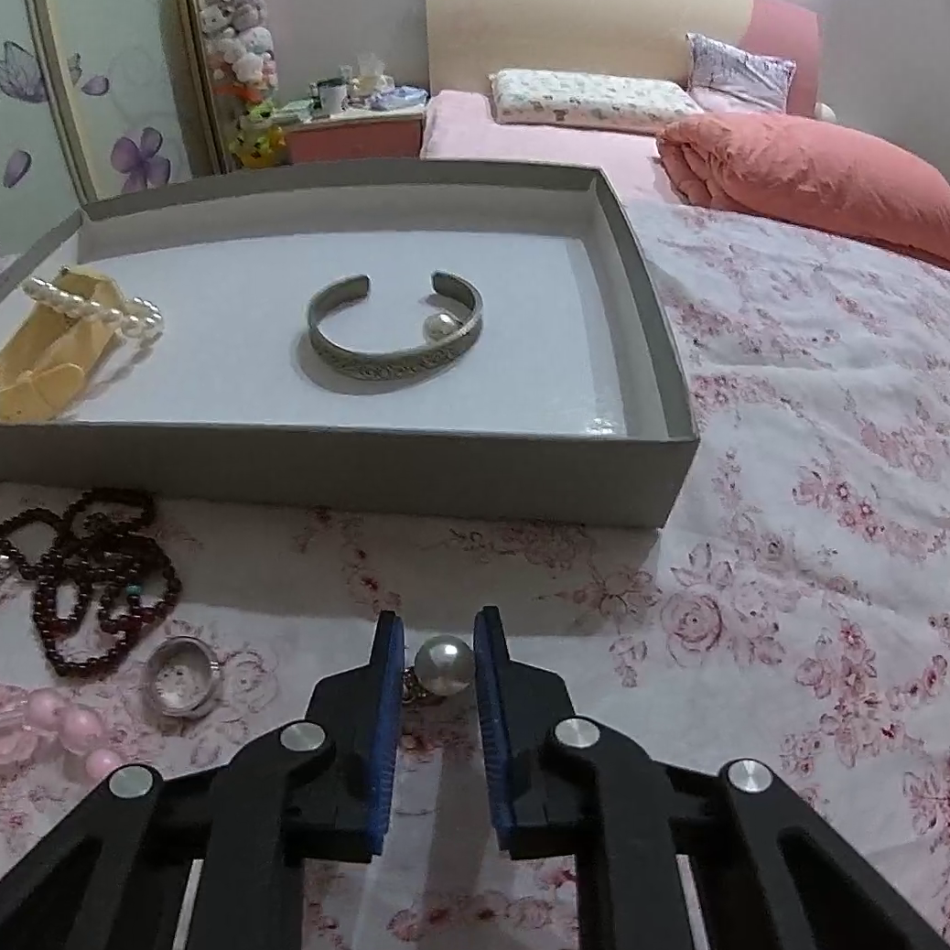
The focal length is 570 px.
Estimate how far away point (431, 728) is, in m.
0.12
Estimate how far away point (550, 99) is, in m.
1.35
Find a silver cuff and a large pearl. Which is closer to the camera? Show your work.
Silver cuff: pixel (448, 335), depth ≈ 20.0 cm
Large pearl: pixel (442, 661), depth ≈ 11.8 cm
Comparison: 11.8 < 20.0
Closer: large pearl
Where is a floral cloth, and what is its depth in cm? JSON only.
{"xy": [905, 583], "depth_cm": 13.1}
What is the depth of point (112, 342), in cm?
22.8
